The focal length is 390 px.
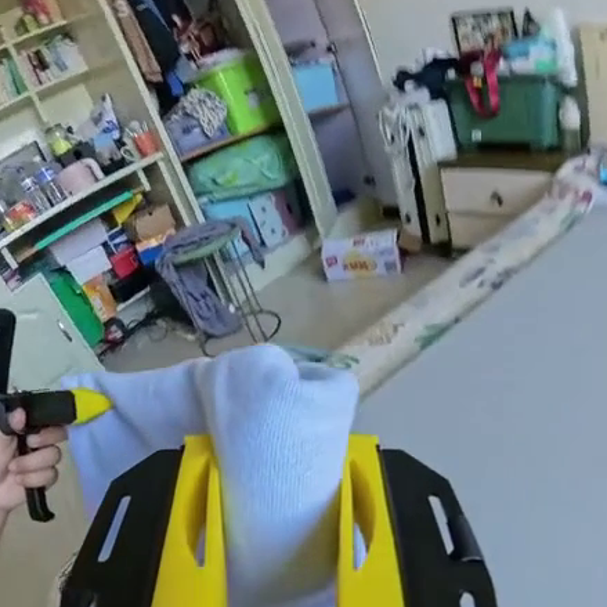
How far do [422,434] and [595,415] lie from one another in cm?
24.3

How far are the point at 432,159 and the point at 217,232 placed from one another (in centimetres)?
121.8

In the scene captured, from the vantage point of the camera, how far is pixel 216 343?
222.6cm

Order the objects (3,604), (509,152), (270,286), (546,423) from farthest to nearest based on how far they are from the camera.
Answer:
1. (270,286)
2. (509,152)
3. (3,604)
4. (546,423)

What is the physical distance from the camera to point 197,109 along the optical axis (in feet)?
7.85

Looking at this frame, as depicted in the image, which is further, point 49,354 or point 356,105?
point 356,105

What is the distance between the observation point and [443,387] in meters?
0.56

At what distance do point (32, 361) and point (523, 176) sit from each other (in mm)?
2709

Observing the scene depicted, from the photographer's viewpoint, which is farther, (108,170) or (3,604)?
(108,170)

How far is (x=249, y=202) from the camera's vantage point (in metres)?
2.76

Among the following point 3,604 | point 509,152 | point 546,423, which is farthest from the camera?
point 509,152

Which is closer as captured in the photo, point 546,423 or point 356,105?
point 546,423

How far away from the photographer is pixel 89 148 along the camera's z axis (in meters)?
2.35

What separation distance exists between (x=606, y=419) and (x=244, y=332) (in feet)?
6.53

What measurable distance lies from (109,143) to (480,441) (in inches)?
107.33

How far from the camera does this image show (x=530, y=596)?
248 millimetres

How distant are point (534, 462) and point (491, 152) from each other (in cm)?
205.1

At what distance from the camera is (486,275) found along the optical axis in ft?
2.88

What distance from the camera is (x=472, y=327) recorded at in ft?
2.27

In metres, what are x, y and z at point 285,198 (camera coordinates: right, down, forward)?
(-0.125, -0.781, 2.954)

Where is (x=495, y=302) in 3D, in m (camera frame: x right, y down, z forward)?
(0.380, -0.023, 0.751)

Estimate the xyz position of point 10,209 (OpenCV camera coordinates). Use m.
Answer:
(-1.663, -0.694, 1.981)

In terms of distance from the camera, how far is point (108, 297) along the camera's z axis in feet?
8.21
